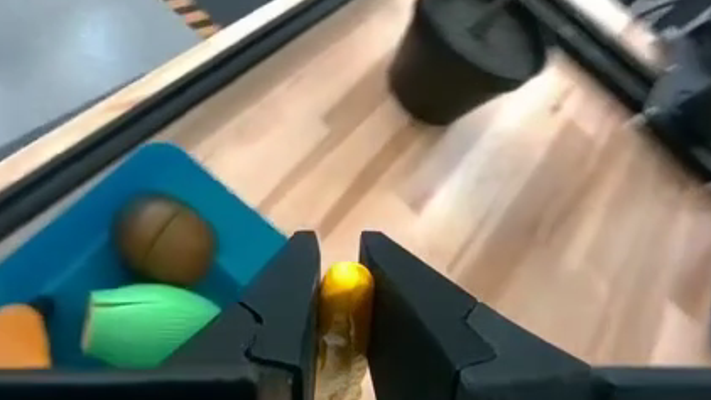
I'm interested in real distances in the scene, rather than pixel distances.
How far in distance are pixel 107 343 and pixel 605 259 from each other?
0.437 m

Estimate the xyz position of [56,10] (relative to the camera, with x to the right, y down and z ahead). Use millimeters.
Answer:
(-804, -508, 1363)

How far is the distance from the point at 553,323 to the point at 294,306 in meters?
0.437

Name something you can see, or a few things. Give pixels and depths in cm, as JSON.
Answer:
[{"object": "orange carrot", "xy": [4, 338], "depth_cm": 25.8}, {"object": "brown kiwi", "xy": [168, 237], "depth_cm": 30.9}, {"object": "tupperware", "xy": [75, 237], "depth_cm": 29.8}]

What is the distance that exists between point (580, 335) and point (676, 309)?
12.8 centimetres

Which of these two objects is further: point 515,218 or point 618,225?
point 618,225

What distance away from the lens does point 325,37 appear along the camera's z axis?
0.507 m

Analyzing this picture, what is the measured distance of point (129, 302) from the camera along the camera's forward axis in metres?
0.284

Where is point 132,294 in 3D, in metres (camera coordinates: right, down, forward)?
(-0.121, 0.052, 0.289)

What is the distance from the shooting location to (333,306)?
9.2 centimetres

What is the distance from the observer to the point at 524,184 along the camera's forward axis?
530 millimetres

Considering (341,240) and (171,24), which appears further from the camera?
(171,24)

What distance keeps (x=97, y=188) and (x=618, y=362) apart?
1.398 ft

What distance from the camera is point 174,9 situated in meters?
1.535

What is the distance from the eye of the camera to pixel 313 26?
508 mm

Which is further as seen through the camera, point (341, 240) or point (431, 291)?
point (341, 240)

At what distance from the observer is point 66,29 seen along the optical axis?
135.1 cm

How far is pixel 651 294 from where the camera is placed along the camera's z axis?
1.748ft
